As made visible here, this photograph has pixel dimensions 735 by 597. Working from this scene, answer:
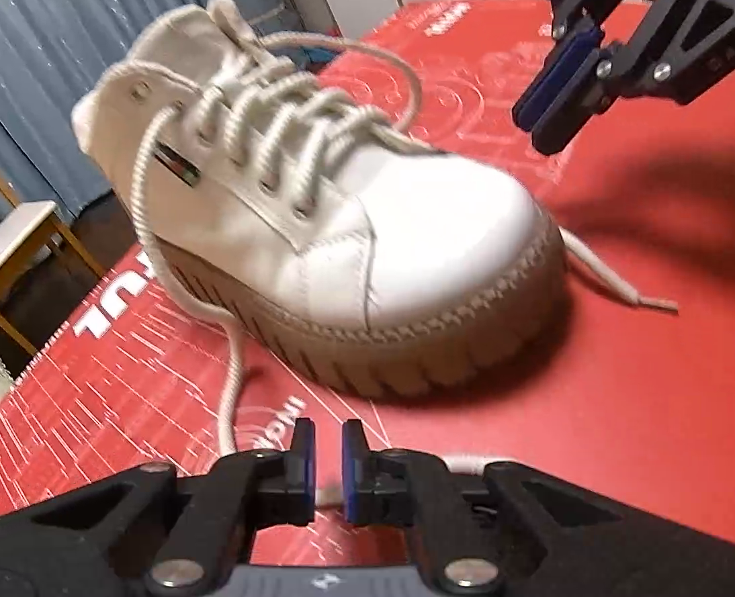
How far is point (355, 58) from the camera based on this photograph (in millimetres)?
458

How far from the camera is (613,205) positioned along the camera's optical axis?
9.06 inches

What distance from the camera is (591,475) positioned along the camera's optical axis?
0.15 m

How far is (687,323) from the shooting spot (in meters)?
0.18

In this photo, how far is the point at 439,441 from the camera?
0.18 metres

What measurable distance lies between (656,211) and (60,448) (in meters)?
0.34

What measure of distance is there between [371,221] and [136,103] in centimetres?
11.0

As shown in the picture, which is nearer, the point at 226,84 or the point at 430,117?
the point at 226,84

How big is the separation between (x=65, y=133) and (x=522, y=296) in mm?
2481

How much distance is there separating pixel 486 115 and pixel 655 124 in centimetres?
11.4

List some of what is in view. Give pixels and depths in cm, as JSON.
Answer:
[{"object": "red mat", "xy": [639, 418], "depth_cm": 15.9}]

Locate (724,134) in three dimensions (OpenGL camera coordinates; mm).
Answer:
(222, 101, -239)

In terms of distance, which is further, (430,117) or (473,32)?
(473,32)

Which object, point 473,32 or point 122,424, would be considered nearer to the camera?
point 122,424

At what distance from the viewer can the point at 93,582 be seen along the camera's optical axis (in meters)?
0.05

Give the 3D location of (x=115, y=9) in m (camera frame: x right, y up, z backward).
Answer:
(-1.233, 1.476, -1.990)

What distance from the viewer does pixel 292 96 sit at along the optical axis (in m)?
0.20

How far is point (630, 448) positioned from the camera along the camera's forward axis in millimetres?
153
